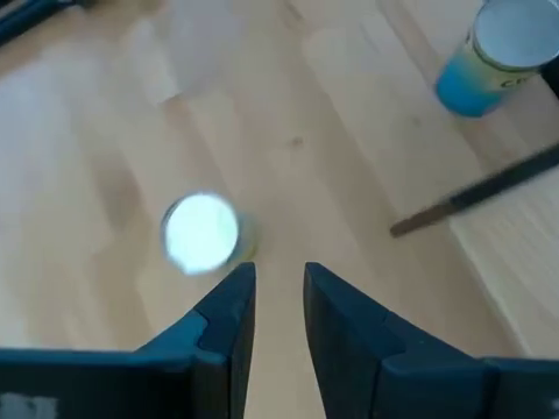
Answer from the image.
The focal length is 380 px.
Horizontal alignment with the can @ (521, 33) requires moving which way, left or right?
With the gripper as reference, the can @ (521, 33) sits to the right.

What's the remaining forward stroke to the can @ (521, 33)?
Along the gripper's pointing direction, the can @ (521, 33) lies ahead of the fingertips by 22.3 centimetres.

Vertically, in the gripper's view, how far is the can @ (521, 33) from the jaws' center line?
Relative to where the jaws point in the wrist view, the can @ (521, 33) is 8.8 centimetres up.

